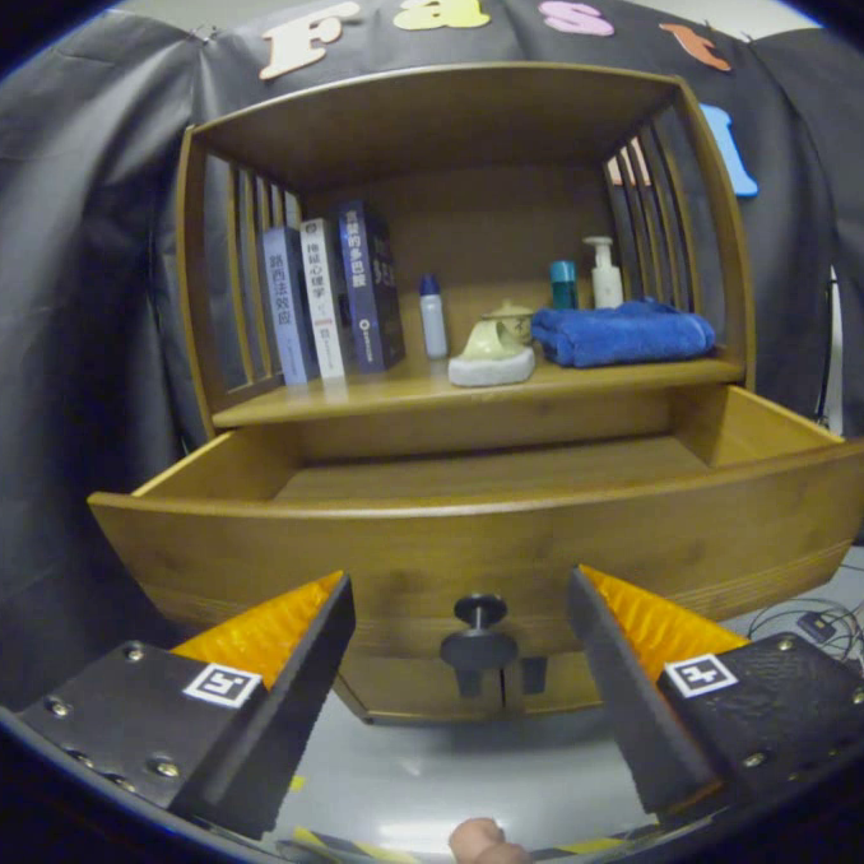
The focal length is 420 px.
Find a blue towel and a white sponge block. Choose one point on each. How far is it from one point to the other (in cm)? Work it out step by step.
Blue towel: at (640, 333), depth ≈ 38.3 cm
White sponge block: at (477, 371), depth ≈ 36.4 cm
Gap across the image ≈ 17.3 cm
Depth gap = 38.3 - 36.4 = 1.9 cm
Distance = √(gap across the image² + depth gap²) = √(17.3² + 1.9²) = 17.4 cm
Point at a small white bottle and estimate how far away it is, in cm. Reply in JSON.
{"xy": [607, 275], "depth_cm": 56.8}
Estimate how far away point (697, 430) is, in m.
0.414
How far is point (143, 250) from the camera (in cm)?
58.5
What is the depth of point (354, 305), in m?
0.515
